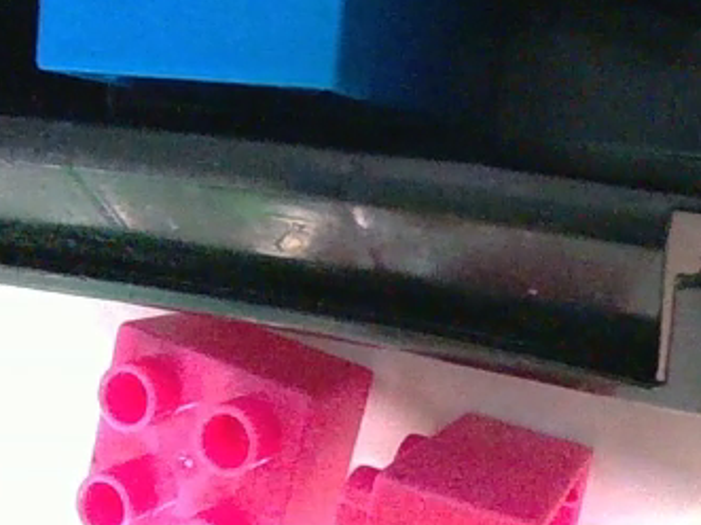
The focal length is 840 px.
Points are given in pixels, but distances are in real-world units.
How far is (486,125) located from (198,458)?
0.192 ft

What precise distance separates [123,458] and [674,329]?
0.083 metres

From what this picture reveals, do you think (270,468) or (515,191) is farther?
(270,468)

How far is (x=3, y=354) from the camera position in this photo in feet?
0.518

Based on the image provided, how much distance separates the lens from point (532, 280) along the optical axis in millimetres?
73

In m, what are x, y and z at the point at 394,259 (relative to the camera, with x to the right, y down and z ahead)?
(0.004, 0.000, 0.079)

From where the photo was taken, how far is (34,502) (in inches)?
6.16

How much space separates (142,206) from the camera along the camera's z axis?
0.293 ft

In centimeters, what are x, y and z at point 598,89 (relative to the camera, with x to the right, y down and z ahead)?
(3.2, -2.2, 10.4)

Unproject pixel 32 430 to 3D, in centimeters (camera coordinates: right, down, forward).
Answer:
(-5.6, 3.0, 15.6)

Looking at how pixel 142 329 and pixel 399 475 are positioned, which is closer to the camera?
pixel 399 475

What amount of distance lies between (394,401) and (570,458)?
29mm

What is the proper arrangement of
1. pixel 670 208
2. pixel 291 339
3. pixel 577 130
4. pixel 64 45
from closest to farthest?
pixel 670 208 → pixel 64 45 → pixel 577 130 → pixel 291 339

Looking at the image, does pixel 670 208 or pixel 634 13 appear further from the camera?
pixel 634 13

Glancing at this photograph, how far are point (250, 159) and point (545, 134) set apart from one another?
45 mm

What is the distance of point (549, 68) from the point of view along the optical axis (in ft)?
0.349

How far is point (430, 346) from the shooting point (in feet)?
0.279

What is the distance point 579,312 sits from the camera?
74mm

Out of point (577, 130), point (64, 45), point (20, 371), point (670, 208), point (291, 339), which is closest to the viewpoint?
point (670, 208)

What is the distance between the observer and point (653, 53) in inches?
3.96

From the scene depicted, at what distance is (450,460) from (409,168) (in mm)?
42

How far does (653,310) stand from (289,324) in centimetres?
4.1

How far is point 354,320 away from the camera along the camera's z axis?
88mm
